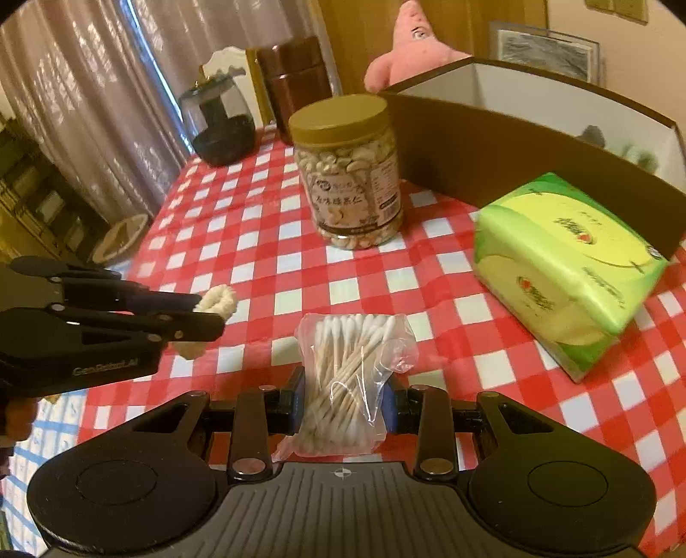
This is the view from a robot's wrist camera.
Between the spot at (456, 242) and the spot at (415, 333), how far is it?
1: 110 millimeters
2: 305 millimeters
3: 183 millimeters

1

Okay, how far behind the spot at (321, 364) does the spot at (522, 63) sit?
1: 267 millimeters
2: 129 millimeters

1

Looking at this photo, what's the depth of the spot at (380, 99)?
1: 1043 millimeters
2: 129 millimeters
3: 259 millimeters
4: 520 millimeters

3

What's the distance to the spot at (415, 333) from the camera position?
1: 130 millimeters
2: 256 millimeters
3: 503 millimeters

2

Please tell me whether the spot at (111, 241) or the spot at (85, 302) is farther from the camera.
1: the spot at (85, 302)
2: the spot at (111, 241)

2

Estimate the distance from the camera to the spot at (456, 242).
1: 303 millimeters
2: 791 millimeters
3: 489 millimeters
4: 187 millimeters

1

If you measured straight from the spot at (380, 99) to the spot at (522, 63) with a ruler, what would you get?
1: 413 millimeters
2: 1534 millimeters
3: 796 millimeters

1

